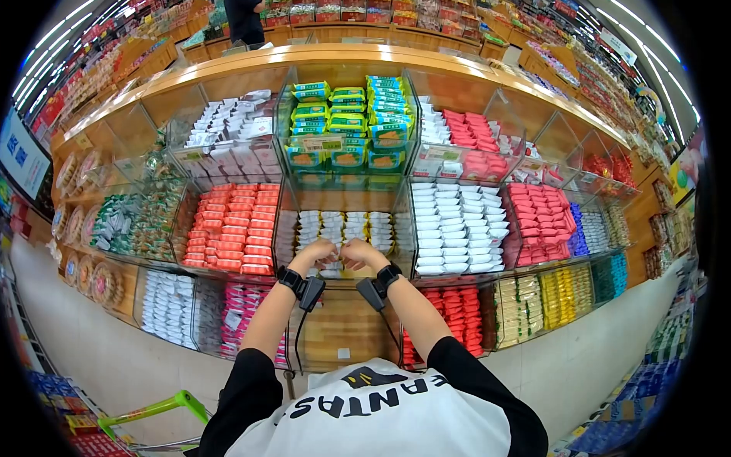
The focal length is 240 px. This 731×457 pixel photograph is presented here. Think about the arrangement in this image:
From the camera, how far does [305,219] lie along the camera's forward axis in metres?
0.688

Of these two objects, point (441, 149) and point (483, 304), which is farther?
point (483, 304)

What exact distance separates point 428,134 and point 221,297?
0.819 meters

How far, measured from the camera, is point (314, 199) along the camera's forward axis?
0.702 metres

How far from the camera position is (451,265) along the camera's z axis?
0.503m

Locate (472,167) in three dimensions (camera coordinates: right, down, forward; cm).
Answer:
(28.2, -15.7, 56.1)

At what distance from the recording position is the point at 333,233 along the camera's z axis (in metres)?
0.675

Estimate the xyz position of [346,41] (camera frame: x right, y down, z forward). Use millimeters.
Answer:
(-59, -681, 662)

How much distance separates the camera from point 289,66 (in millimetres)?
473

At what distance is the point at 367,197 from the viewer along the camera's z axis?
73.5 centimetres

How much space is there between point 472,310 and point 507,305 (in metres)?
0.122

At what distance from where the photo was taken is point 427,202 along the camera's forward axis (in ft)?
1.830

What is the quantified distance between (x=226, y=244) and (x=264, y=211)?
120 millimetres

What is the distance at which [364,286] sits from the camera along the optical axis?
1.527 ft

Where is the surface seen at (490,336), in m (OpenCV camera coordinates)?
(0.412, 0.357, 0.640)

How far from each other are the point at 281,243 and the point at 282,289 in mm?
262

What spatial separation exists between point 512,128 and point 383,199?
55.7 centimetres

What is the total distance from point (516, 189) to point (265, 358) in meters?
0.706

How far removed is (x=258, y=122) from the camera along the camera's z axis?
1.463 feet
